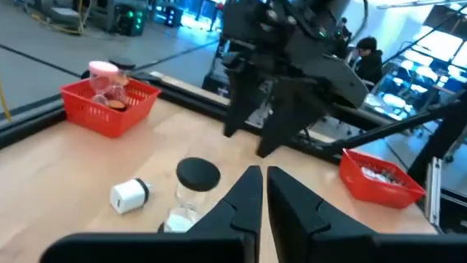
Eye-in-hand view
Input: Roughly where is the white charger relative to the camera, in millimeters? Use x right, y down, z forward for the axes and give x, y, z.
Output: (-126, 77, 309)
